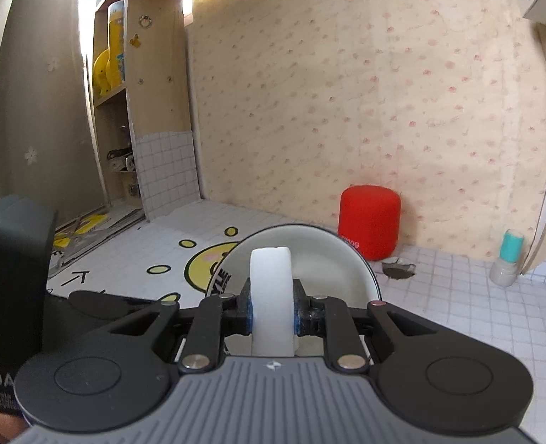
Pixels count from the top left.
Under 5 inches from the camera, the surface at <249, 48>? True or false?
False.
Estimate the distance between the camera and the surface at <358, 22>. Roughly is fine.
About 9 inches.
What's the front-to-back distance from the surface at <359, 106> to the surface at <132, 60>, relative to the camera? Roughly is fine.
About 2 inches.
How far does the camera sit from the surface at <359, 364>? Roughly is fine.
About 2 inches.
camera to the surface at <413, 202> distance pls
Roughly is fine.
About 12 inches.
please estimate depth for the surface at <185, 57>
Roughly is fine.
About 16 inches.
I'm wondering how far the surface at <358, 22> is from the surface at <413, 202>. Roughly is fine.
About 9 inches.
